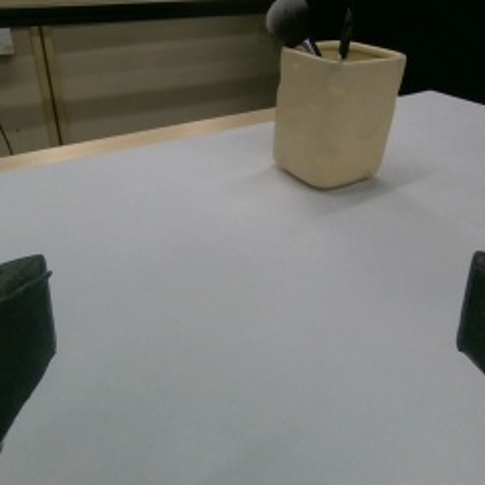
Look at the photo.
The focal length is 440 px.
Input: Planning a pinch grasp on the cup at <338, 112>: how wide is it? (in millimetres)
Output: 99
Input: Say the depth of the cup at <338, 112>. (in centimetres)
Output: 34.2
